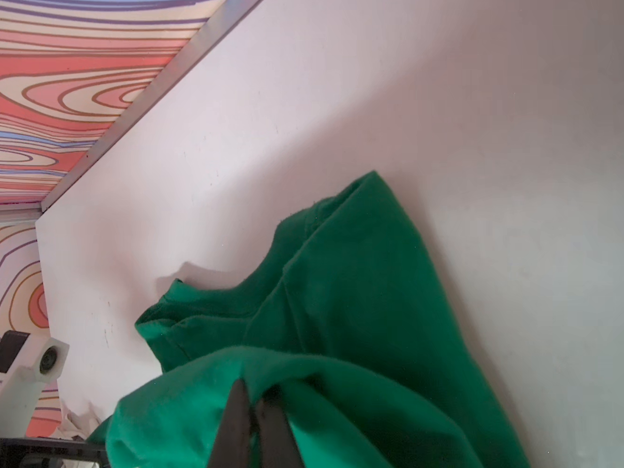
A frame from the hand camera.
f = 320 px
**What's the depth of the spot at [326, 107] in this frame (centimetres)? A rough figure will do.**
Around 17 cm.

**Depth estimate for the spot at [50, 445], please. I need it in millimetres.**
Around 198 mm.

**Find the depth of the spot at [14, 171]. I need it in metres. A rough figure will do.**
Around 0.39 m.

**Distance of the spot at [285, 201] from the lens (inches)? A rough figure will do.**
Around 7 in.

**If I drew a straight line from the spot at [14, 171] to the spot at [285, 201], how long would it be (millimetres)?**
Around 482 mm.

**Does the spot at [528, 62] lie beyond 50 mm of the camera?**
Yes.

